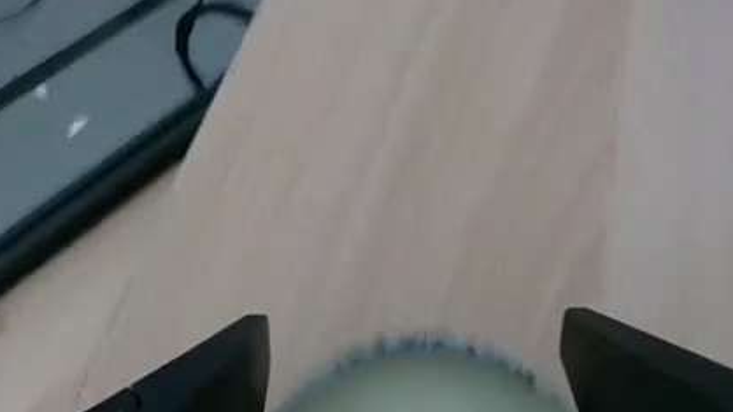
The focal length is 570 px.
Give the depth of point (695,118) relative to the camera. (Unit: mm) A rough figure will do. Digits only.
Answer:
171
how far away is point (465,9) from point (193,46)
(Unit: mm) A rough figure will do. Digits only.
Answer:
1321
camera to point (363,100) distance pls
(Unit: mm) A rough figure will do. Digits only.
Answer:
177
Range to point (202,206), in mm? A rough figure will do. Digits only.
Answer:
160
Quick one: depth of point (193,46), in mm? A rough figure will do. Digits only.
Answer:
1393
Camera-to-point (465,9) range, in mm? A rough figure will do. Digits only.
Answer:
195
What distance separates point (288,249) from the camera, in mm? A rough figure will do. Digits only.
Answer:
153
